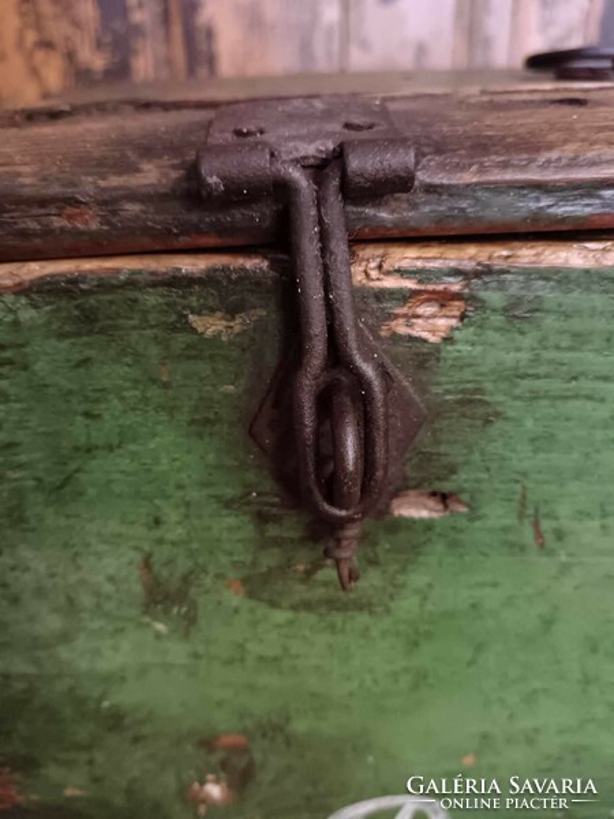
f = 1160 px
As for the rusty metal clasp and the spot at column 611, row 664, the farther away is the spot at column 611, row 664.
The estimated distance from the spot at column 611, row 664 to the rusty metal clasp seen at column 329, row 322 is 13cm.
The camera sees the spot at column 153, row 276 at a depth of 30cm.
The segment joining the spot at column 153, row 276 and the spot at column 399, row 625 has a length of 12cm.
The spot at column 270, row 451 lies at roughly 31cm from the camera.
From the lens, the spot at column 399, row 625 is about 34cm away.
